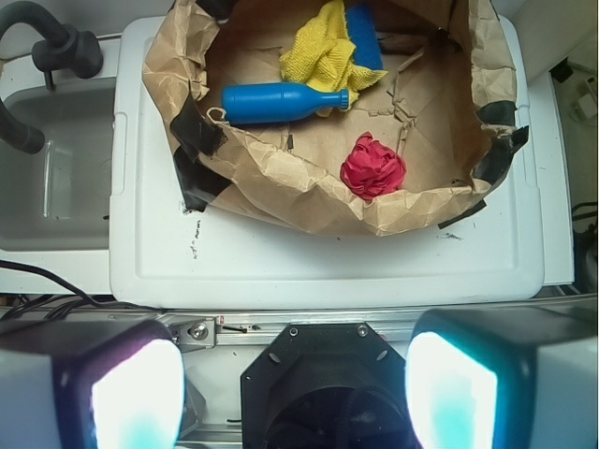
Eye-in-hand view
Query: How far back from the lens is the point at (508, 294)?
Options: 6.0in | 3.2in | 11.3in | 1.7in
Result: 11.3in
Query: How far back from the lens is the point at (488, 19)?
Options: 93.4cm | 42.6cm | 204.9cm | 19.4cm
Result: 19.4cm
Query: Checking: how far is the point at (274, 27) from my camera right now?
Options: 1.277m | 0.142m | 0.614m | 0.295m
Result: 0.295m
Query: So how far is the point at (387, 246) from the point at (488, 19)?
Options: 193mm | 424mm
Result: 193mm
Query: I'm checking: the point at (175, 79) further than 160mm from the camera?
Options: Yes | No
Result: Yes
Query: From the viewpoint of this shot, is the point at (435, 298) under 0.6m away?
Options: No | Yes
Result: Yes
